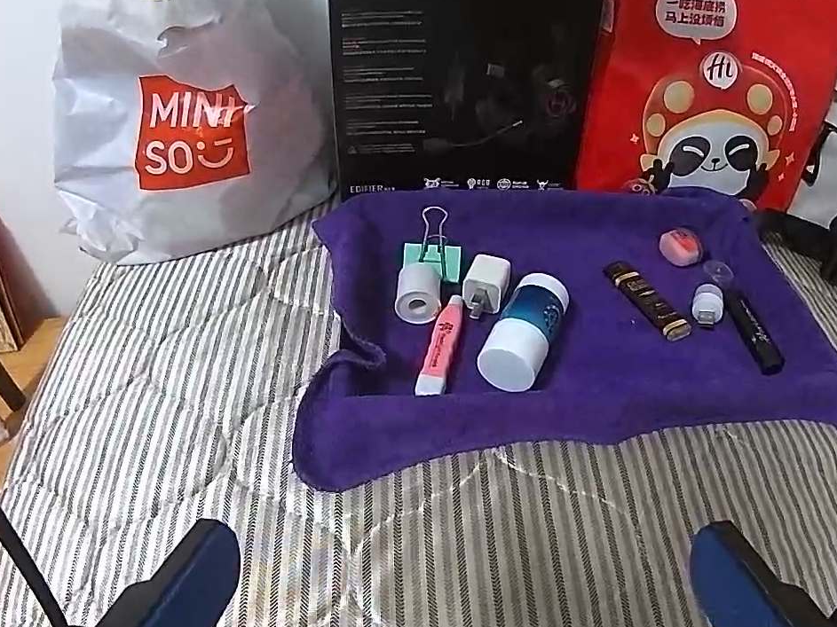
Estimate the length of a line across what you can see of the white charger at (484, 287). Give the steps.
Real span ≈ 4.4 cm
Edges: (477, 316), (493, 256)
Span in pixels = √((493 - 477)² + (316 - 256)²) = 62 px
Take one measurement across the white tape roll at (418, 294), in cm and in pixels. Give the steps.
Real span ≈ 4.1 cm
Edges: (416, 323), (422, 262)
Span in pixels = √((422 - 416)² + (323 - 262)²) = 61 px
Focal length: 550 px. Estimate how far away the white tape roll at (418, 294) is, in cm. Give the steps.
Depth = focal length · real span / span in pixels = 550 · 4.1 / 61 = 37.0 cm
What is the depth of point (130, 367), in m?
0.332
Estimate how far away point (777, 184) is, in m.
0.450
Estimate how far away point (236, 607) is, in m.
0.234
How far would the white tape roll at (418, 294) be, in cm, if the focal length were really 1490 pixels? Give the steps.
Depth = focal length · real span / span in pixels = 1490 · 4.1 / 61 = 100.1 cm
